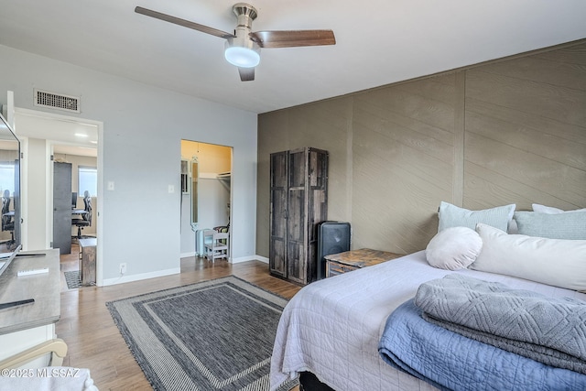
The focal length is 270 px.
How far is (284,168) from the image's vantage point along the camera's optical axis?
386cm

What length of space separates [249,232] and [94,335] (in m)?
2.83

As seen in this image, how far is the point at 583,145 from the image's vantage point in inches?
86.1

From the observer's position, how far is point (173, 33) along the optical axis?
2.33 meters

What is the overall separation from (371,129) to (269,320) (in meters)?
2.57

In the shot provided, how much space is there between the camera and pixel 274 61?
9.19 feet

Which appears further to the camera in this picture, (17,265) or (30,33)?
(30,33)

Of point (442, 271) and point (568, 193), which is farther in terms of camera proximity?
point (568, 193)

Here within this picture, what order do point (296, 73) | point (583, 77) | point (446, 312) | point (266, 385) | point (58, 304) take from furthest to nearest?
point (296, 73), point (583, 77), point (266, 385), point (58, 304), point (446, 312)

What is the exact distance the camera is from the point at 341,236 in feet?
11.6

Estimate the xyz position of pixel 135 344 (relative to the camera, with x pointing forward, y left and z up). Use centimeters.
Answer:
(213, 126, -120)

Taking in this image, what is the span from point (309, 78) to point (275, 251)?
7.95 ft

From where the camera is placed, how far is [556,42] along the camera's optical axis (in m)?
2.28

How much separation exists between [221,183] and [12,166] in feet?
12.5

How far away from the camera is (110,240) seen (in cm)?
342

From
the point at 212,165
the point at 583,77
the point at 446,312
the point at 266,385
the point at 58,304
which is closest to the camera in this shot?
the point at 446,312

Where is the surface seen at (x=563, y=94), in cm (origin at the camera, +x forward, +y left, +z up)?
(227, -231, 86)

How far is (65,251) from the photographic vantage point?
5.47 metres

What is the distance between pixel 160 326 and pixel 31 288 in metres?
1.14

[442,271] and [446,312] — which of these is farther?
[442,271]

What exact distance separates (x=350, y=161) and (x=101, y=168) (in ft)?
10.6

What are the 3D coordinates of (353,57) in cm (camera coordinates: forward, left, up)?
(267, -61, 139)

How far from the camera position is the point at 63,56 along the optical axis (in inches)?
114
